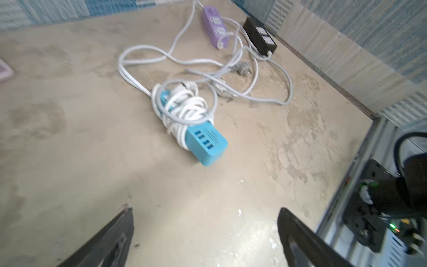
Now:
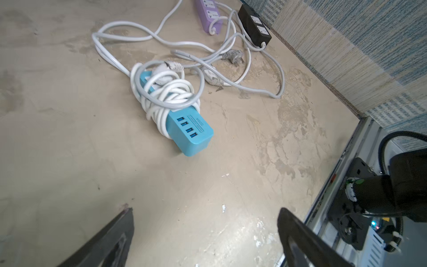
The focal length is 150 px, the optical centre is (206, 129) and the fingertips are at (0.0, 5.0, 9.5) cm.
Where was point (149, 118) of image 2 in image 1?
[169, 133]
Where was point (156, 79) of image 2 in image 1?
[175, 99]
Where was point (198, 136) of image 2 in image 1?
[214, 148]
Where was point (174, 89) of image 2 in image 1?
[191, 106]
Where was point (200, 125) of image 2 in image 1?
[215, 137]
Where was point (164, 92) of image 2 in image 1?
[182, 109]
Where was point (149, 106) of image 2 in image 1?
[169, 122]
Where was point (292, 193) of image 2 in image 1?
[305, 197]
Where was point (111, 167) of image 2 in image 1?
[138, 177]
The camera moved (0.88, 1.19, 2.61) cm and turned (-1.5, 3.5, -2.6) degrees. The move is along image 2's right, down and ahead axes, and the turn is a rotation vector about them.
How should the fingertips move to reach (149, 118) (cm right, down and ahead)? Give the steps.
Match in image 1: (169, 133)
Lens distortion: small
With the camera's turn undone = (169, 133) rotated by (1.5, -3.5, 2.6) degrees = (159, 127)
Parallax in x = 159 - 149 = 10 px
Pixels from centre = 159 - 206 = -47 px
Depth = (focal length * move right - pixels from centre * move ahead) / parallax = (150 * 0.88 - (-47) * 2.61) / 10 = (132 - (-122.67)) / 10 = 254.67 / 10 = 25.5 cm
Right of the camera = (x - centre x) * depth / focal length = (149 - 206) * 25.5 / 150 = -9.7 cm
Down from the camera = (y - centre y) * depth / focal length = (118 - 129) * 25.5 / 150 = -1.9 cm
Offset = (right, down, depth) - fingertips = (-9.7, -1.9, 25.5) - (0.0, 5.0, 9.5) = (-9.7, -6.9, 16.0) cm
Between the fingers? no
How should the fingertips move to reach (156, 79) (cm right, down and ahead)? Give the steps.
Match in image 1: (175, 99)
Lens distortion: small, but non-square pixels can throw off triangulation
Depth ~ 23.4 cm
Right of the camera ~ -7.8 cm
Down from the camera ~ -7.3 cm
Offset = (right, down, depth) - fingertips = (-7.8, -7.3, 23.4) - (0.0, 5.0, 9.5) = (-7.8, -12.3, 13.9) cm
Between the fingers? no
